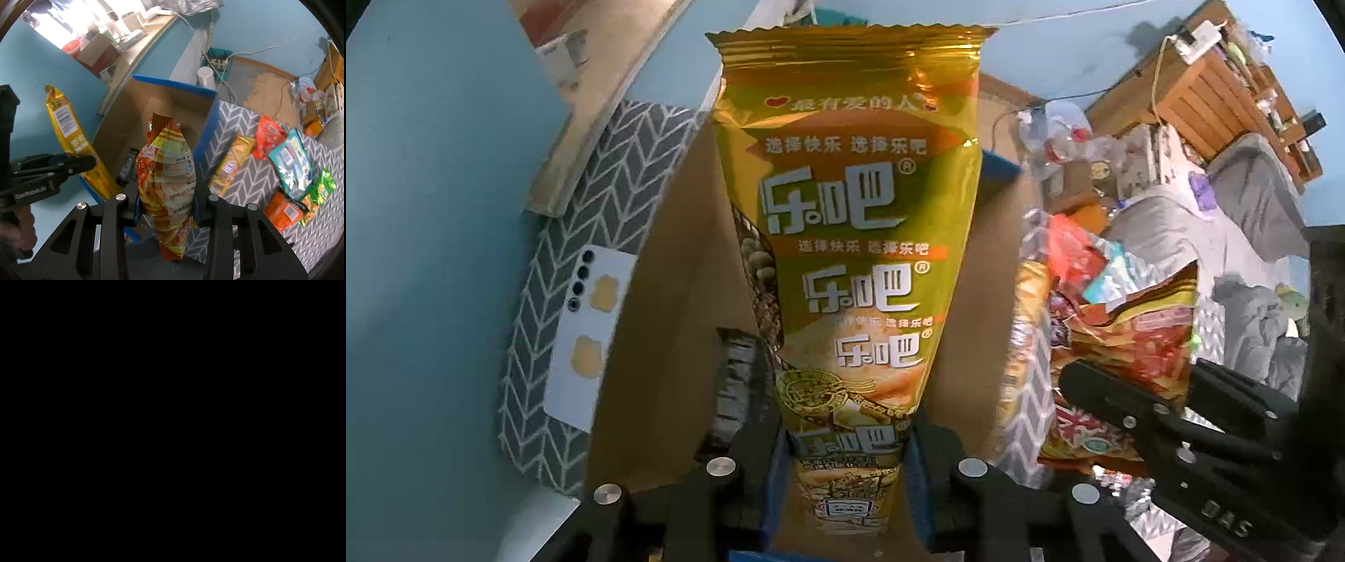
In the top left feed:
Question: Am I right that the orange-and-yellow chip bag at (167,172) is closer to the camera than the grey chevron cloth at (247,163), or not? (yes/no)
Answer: Yes

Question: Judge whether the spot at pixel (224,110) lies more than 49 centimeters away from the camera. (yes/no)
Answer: No

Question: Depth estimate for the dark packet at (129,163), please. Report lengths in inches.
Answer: Approx. 13.0 inches

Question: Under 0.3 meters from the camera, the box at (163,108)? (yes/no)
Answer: No

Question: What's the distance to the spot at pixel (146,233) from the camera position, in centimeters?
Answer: Approx. 19.0 centimeters

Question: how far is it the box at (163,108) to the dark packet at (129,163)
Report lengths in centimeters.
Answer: Approx. 18.1 centimeters

